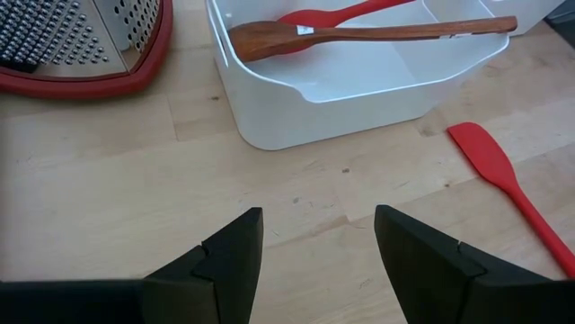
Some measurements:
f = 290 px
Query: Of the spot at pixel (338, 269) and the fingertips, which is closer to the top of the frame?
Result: the fingertips
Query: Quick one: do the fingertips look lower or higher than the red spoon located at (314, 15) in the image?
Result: lower
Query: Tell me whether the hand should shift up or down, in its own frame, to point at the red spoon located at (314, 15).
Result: up
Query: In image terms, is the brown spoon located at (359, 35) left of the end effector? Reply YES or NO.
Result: NO
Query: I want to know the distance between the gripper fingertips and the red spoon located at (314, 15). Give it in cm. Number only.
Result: 19.6
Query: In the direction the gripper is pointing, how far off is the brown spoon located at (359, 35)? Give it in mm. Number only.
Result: 144
